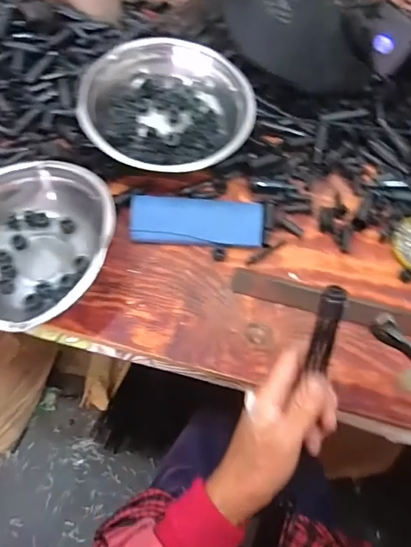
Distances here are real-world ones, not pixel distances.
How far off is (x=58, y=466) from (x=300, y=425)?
0.961m

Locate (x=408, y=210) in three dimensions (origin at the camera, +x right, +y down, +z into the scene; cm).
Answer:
(27.3, -8.5, 62.8)

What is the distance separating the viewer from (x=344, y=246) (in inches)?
23.86

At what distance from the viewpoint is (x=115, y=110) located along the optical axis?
2.120ft

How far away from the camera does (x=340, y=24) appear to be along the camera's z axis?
64.8 centimetres

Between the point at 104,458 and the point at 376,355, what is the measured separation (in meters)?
0.874

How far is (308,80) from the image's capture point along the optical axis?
68.0 cm

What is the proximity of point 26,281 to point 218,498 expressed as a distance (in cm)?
33.7

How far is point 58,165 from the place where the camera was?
58.4cm

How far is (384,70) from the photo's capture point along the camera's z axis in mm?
710

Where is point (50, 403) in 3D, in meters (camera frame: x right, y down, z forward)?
(-0.402, 0.336, 1.227)

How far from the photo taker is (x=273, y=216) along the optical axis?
0.613 metres

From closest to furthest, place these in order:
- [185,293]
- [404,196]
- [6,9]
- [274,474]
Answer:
[274,474], [185,293], [404,196], [6,9]

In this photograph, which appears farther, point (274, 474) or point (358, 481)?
point (358, 481)

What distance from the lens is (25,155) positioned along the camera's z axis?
2.125 ft

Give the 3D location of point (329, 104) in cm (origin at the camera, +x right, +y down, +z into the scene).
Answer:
(19.0, -25.9, 71.3)

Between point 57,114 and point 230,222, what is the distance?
32.4 cm

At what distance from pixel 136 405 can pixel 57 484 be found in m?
0.254

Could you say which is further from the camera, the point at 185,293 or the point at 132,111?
the point at 132,111

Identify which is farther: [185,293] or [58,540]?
[58,540]

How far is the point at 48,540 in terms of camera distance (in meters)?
1.081

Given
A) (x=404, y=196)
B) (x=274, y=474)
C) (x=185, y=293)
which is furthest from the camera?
(x=404, y=196)

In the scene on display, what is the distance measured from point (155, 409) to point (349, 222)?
0.779m
